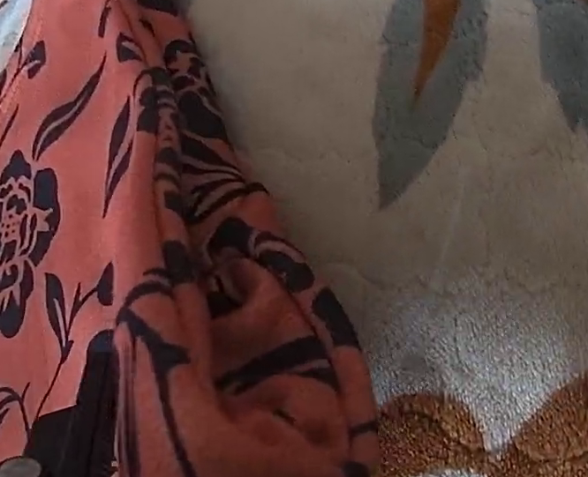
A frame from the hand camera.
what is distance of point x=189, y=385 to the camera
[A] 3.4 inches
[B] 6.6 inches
A
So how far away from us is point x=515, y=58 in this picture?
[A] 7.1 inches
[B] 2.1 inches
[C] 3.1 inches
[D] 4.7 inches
D
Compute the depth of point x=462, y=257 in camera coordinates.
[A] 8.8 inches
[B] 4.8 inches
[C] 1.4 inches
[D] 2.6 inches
B
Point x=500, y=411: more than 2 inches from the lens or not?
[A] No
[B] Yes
B
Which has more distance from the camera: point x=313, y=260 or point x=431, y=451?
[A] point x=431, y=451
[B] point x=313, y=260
B
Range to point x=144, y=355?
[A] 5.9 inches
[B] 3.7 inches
B
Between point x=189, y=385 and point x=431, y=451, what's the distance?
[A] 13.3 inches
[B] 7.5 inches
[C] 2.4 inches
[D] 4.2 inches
C
